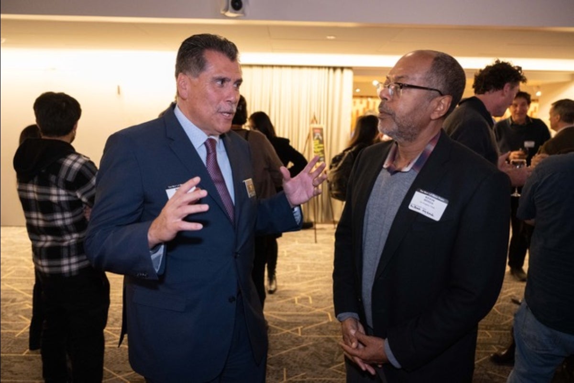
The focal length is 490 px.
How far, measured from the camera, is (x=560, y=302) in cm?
213

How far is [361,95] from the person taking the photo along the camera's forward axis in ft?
37.6

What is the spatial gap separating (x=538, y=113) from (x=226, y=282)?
26.3 feet

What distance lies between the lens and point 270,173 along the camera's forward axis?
4.04 metres

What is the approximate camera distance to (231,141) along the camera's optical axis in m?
2.06

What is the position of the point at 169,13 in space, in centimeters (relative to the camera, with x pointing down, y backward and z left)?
(-179, -492, 119)

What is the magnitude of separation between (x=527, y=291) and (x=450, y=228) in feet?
3.18

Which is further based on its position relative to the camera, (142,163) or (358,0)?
(358,0)

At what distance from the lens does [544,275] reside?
2219 millimetres

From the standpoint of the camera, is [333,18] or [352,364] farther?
[333,18]

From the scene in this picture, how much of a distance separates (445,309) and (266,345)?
762mm

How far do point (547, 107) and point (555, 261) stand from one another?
679 cm

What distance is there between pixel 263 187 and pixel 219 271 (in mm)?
2164

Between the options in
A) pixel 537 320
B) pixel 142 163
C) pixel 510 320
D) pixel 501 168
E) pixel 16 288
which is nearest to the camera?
pixel 142 163

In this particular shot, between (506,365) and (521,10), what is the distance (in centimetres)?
334

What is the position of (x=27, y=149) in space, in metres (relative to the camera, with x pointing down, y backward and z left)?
(-0.23, -2.70, 1.43)

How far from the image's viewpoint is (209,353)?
1769mm

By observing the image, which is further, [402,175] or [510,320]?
[510,320]

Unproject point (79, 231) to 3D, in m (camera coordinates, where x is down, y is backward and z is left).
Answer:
(0.22, -2.69, 1.14)

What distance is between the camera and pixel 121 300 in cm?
484

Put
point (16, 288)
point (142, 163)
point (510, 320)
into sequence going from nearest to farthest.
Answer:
1. point (142, 163)
2. point (510, 320)
3. point (16, 288)

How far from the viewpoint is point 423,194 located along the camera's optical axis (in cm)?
168

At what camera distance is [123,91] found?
841 cm
